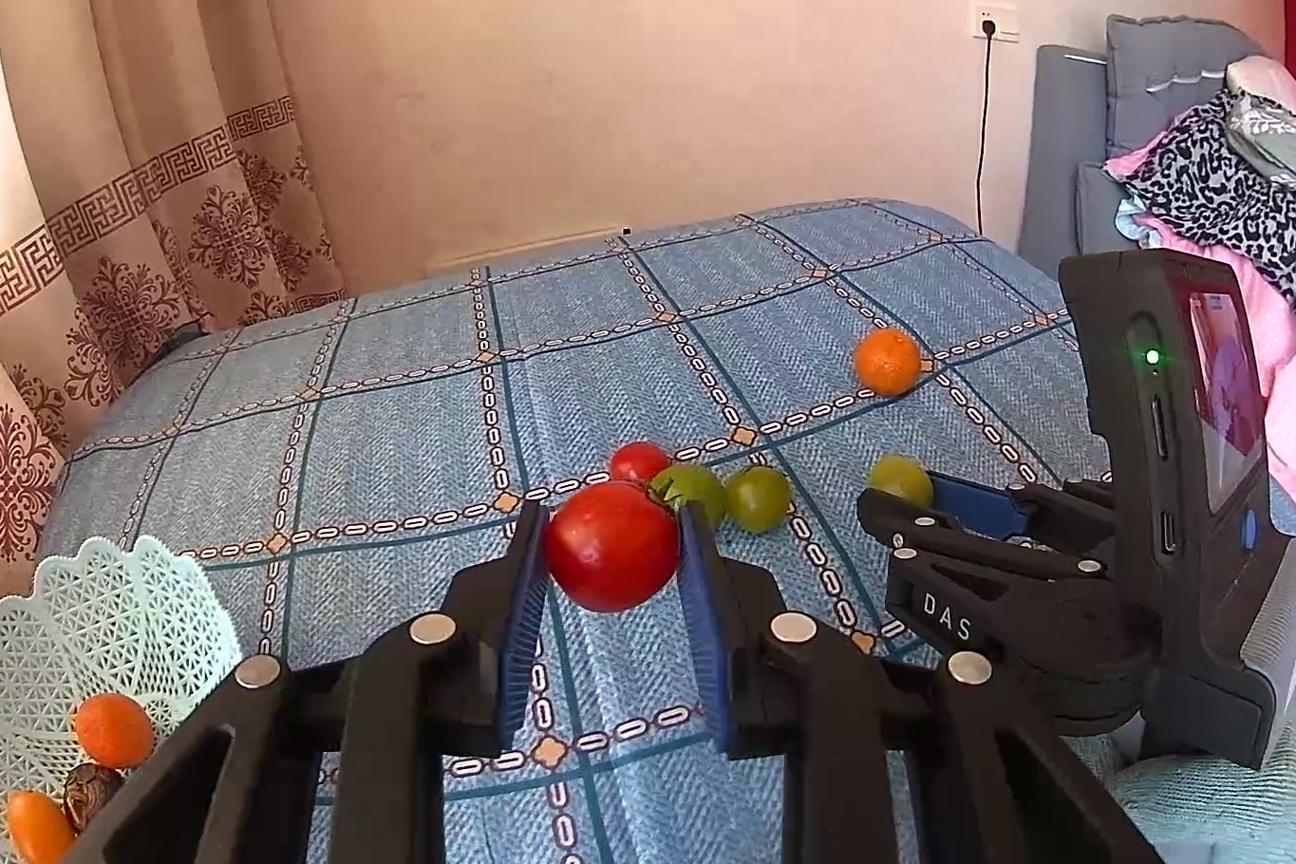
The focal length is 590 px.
[request] Is the red tomato at [611, 546] small enough across to fit a 5 cm opening? Format: JSON
[reply] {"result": true}
[request] What depth does the camera see the red tomato at [611, 546] at in cm? Round it. Format: JSON
[reply] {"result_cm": 11}
[request] Which is further off, the pale blue lattice basket at [137, 623] or the orange fruit at [886, 357]? Format: JSON
[reply] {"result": "orange fruit"}
